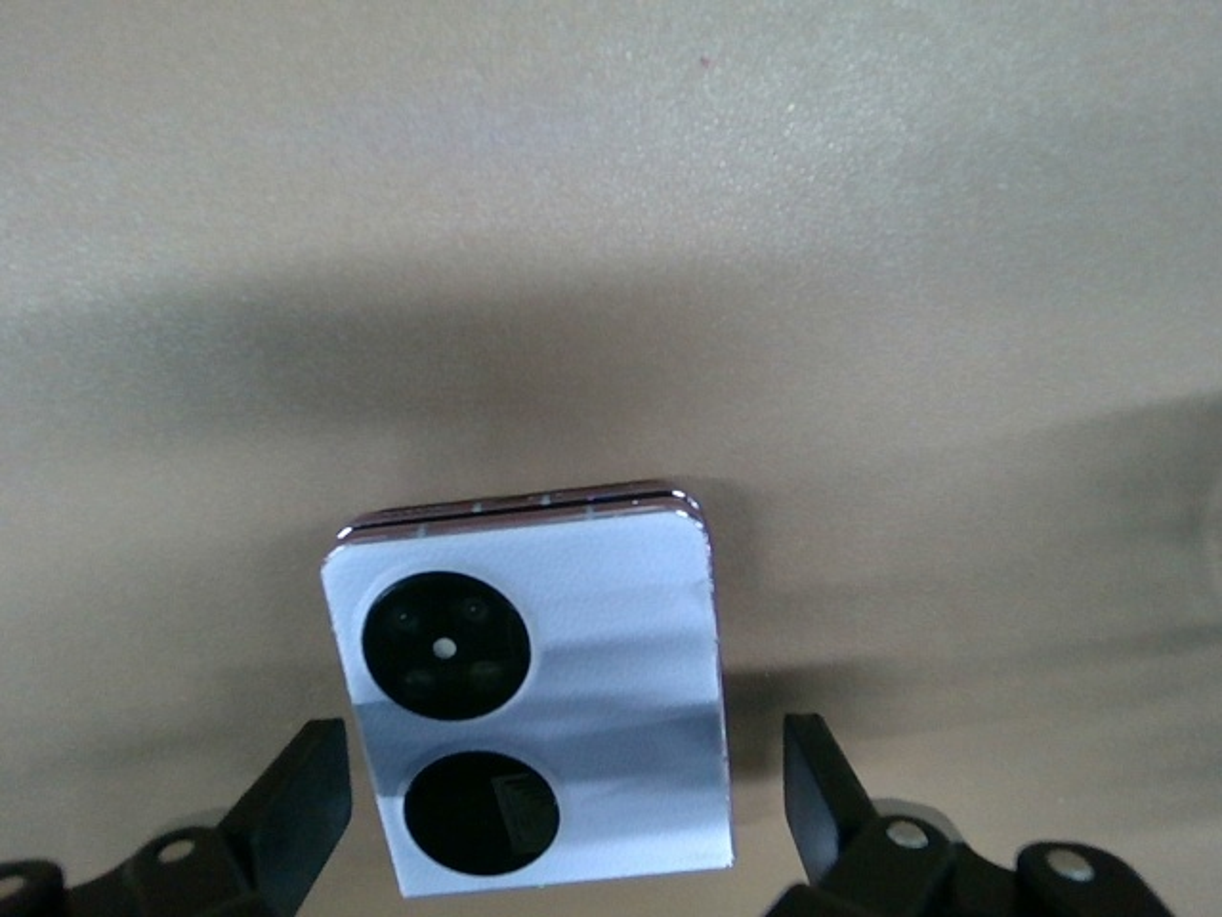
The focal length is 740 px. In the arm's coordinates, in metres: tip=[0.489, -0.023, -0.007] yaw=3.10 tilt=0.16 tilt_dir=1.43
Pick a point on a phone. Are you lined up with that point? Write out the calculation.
Phone: pixel (535, 698)
Going straight down, the gripper lands at: (566, 730)
Offset right in the picture: about -0.005 m
Offset up in the picture: about 0.019 m
Picture right, in the arm's axes = (cos(yaw), sin(yaw)) = (cos(3.10), sin(3.10)) = (-0.999, 0.042)
Picture up, in the arm's axes = (-sin(yaw), cos(yaw)) = (-0.042, -0.999)
Move = offset right * picture right + offset up * picture up = -0.005 * (-0.999, 0.042) + 0.019 * (-0.042, -0.999) = (0.004, -0.019) m
New position = tip + move = (0.489, -0.023) + (0.004, -0.019) = (0.493, -0.042) m
Distance to move = sqrt(0.004^2 + (-0.019)^2) = 0.019 m
Lined up (within 0.02 m)? 0.019 < 0.02, so yes
